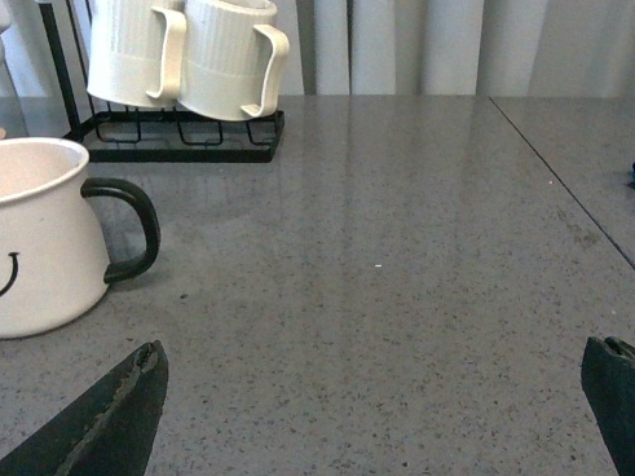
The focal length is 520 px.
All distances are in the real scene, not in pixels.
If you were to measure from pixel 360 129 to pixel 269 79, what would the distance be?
0.186 meters

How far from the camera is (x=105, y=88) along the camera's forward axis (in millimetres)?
453

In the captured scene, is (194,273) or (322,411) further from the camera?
(194,273)

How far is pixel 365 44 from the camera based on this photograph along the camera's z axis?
69.7 cm

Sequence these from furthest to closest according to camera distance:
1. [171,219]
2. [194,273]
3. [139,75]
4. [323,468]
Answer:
[139,75], [171,219], [194,273], [323,468]

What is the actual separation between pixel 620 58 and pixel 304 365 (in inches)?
27.07

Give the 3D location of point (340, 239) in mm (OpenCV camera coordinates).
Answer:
(17, 1, 374)

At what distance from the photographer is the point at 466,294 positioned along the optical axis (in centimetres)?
31.6

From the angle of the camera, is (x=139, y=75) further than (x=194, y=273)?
Yes

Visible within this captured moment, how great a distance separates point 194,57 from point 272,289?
227 mm

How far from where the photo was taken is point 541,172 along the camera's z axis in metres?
0.476

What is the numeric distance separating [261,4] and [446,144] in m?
0.235

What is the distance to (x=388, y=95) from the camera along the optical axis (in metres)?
0.719

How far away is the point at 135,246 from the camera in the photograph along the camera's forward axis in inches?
14.37

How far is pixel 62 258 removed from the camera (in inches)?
10.88

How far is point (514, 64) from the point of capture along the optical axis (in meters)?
0.698

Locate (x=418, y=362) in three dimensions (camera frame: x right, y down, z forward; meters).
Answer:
(0.052, 0.064, 0.266)

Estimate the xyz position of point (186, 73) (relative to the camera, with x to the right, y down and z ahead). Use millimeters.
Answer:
(-112, -142, 441)

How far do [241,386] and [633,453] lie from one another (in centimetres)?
19.4

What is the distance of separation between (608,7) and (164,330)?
27.62 inches

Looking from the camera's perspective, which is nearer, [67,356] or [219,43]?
[67,356]

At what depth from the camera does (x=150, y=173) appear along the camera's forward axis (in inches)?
19.00

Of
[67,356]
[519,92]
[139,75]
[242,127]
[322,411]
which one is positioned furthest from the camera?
[519,92]
